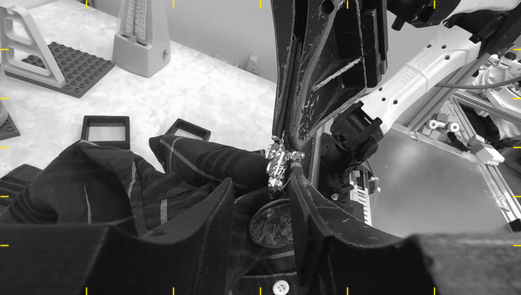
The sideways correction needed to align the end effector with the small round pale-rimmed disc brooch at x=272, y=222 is 0.005 meters to the right.
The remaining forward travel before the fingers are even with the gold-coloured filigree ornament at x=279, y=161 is 0.008 meters.
